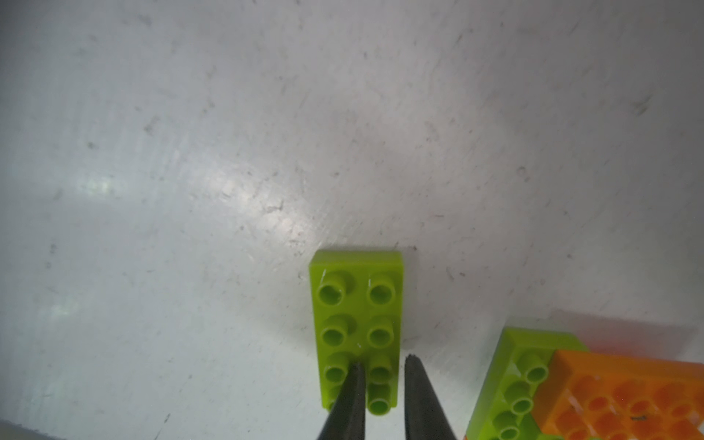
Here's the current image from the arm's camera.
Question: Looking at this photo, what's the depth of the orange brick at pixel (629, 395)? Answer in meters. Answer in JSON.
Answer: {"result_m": 0.09}

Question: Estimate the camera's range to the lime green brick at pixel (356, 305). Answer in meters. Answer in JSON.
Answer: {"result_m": 0.08}

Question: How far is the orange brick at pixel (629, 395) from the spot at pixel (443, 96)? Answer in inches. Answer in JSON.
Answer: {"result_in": 5}

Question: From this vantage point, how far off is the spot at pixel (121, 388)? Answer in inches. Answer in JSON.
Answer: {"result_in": 4}

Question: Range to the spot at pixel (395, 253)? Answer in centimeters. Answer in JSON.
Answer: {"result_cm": 9}

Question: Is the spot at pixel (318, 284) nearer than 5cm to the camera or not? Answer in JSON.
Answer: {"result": false}

